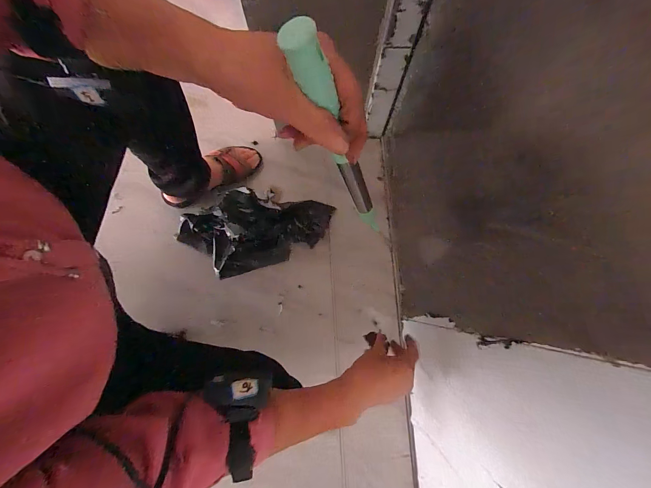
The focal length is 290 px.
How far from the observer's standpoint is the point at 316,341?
0.616 meters

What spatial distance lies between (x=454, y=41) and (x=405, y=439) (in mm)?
740

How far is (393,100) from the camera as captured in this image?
0.583 meters

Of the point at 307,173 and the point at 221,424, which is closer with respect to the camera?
the point at 221,424

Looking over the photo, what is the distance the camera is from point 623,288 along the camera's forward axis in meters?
0.422

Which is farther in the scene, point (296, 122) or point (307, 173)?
point (307, 173)

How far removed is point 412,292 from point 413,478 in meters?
0.369

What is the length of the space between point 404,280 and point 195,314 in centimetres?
45.8

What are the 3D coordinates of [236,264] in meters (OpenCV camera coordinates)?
(-0.187, 0.042, 0.612)

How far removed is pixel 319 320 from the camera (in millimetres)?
633

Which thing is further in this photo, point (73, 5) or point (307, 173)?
point (307, 173)

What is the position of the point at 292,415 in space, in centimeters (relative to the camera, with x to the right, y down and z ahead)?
(-3.9, 20.1, 33.9)

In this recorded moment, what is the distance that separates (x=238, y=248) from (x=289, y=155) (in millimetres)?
275

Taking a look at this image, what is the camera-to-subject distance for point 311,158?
2.335 feet

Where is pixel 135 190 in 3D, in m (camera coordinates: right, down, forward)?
(-0.455, -0.128, 0.694)

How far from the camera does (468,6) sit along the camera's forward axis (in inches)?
15.91

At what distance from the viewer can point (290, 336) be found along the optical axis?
62.2 centimetres

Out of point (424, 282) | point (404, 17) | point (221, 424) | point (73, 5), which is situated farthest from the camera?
point (424, 282)

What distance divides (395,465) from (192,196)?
71.4 cm

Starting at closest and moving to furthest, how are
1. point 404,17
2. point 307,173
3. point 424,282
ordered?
point 404,17, point 424,282, point 307,173

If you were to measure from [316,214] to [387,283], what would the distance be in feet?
0.732

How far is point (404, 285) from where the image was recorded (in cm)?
61.9

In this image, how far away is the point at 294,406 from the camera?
345mm
